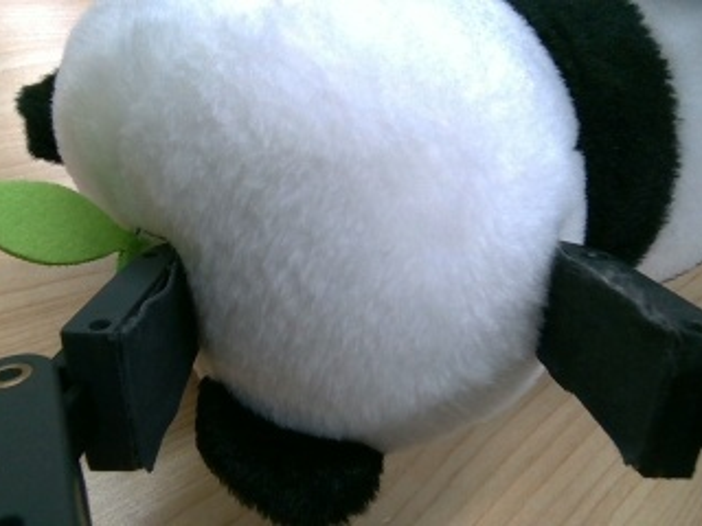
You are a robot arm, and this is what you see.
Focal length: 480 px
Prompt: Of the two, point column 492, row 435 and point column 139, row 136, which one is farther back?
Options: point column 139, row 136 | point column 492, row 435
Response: point column 492, row 435

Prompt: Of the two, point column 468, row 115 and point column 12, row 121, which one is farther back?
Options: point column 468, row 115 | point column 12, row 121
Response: point column 12, row 121

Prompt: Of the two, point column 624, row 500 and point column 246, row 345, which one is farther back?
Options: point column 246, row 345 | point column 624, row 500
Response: point column 624, row 500

